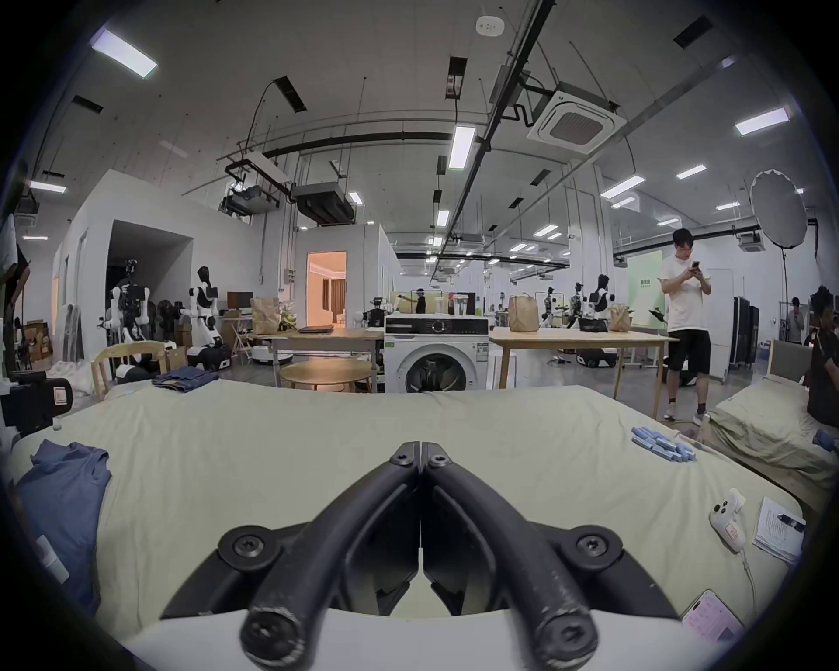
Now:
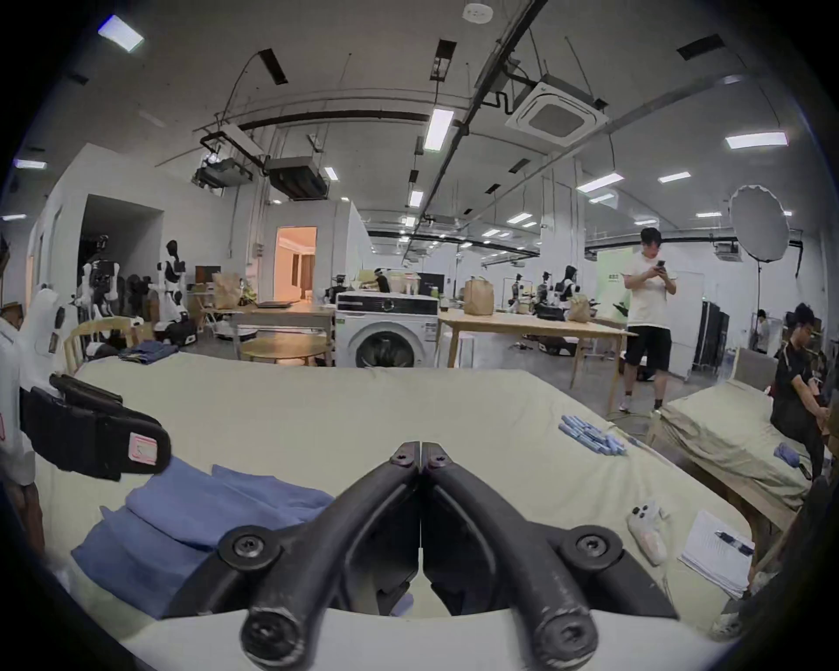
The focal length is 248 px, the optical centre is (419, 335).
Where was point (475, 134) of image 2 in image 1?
[497, 150]
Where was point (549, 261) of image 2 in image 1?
[578, 271]
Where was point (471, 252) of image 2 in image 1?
[499, 268]
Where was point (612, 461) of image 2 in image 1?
[686, 467]
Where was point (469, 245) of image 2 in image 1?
[497, 261]
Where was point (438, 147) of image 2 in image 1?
[462, 165]
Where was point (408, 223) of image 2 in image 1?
[435, 244]
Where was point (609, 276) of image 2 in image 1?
[641, 282]
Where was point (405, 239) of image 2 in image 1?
[433, 259]
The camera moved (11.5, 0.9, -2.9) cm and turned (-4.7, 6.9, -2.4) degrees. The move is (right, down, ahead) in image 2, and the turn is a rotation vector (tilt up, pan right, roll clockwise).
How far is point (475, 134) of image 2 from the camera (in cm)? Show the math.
In image 1: (497, 150)
Lens distortion: too large to triangulate
Depth by eye ≈ 491.2 cm
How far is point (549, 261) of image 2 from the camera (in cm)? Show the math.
In image 1: (578, 271)
Lens distortion: too large to triangulate
Depth by eye ≈ 572.0 cm
